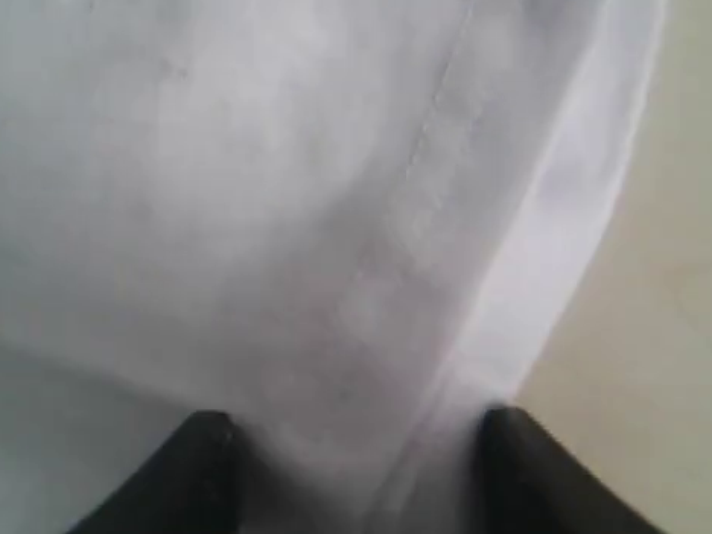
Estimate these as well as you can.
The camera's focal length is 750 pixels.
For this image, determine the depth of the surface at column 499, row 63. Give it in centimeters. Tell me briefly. 11.4 cm.
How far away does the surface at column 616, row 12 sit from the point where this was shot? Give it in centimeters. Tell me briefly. Roughly 11.0 cm from the viewpoint.
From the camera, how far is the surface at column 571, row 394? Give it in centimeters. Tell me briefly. Approximately 12.1 cm.
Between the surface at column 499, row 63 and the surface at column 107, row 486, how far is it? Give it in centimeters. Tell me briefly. They're about 9.7 cm apart.
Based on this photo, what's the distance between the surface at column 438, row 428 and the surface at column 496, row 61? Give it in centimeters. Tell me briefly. Straight line: 5.8 cm.
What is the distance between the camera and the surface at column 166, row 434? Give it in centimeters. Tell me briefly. Approximately 12.9 cm.
